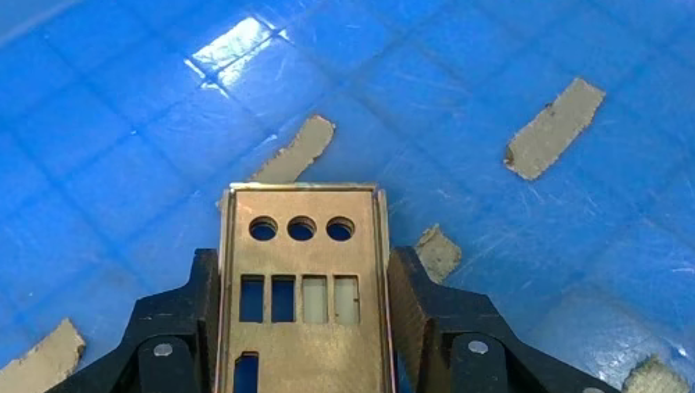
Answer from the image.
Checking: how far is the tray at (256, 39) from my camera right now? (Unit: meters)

about 0.220 m

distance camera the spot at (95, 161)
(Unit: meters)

about 0.187 m

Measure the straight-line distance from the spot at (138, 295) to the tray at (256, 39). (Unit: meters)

about 0.104 m

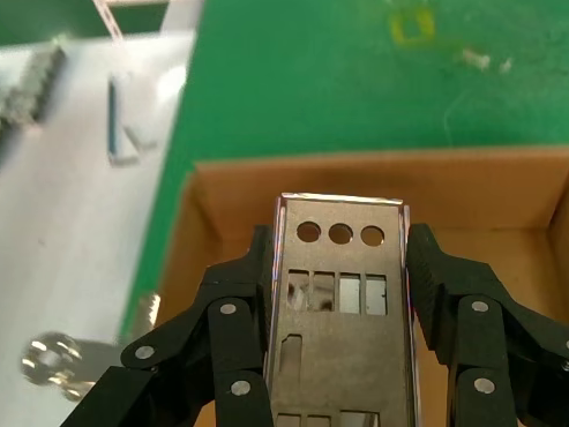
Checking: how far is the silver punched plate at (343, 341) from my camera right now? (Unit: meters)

about 0.152 m

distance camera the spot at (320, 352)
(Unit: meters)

about 0.150 m

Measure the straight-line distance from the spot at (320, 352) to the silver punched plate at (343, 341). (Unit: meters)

about 0.008 m

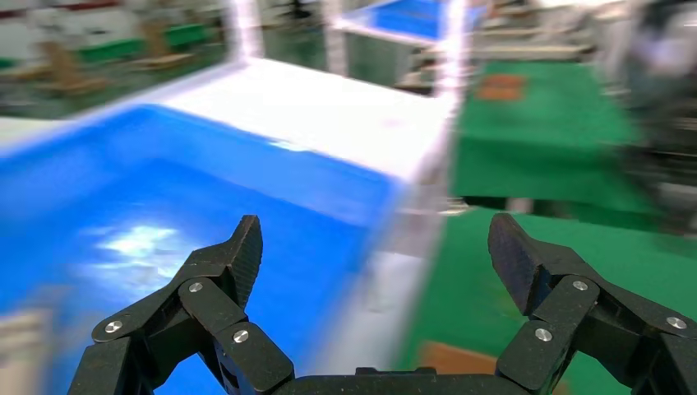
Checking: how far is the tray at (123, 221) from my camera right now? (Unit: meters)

about 0.366 m

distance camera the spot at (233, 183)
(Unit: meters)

about 0.433 m

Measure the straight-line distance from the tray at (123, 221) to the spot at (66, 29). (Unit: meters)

about 3.583 m

